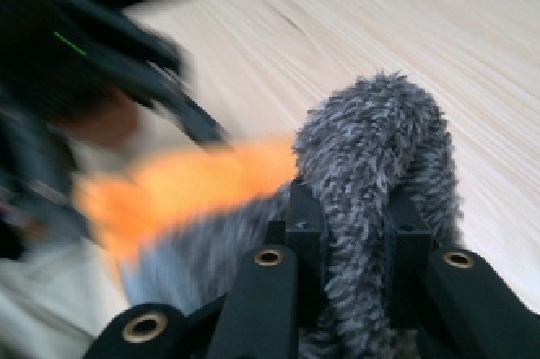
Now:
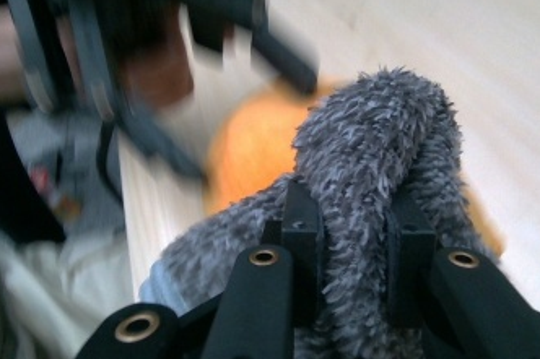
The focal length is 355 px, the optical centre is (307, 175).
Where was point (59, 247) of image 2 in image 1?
[21, 260]
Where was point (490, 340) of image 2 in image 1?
on the gripper
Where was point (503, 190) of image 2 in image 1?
hidden
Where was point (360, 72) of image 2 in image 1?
[302, 70]
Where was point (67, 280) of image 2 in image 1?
[32, 289]
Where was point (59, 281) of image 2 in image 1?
[23, 291]
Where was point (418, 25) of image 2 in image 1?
[354, 26]
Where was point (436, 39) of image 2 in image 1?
[369, 38]
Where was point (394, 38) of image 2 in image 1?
[332, 38]
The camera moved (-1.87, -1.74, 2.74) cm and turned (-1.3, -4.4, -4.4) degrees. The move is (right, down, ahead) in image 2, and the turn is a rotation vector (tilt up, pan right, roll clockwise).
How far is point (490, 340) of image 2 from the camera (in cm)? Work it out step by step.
Same point in image 1: it moves with the camera, so can't triangulate
Estimated depth ≈ 4.9 cm
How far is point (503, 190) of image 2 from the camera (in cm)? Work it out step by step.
Same point in image 1: hidden, so can't triangulate
Estimated depth ≈ 22.9 cm
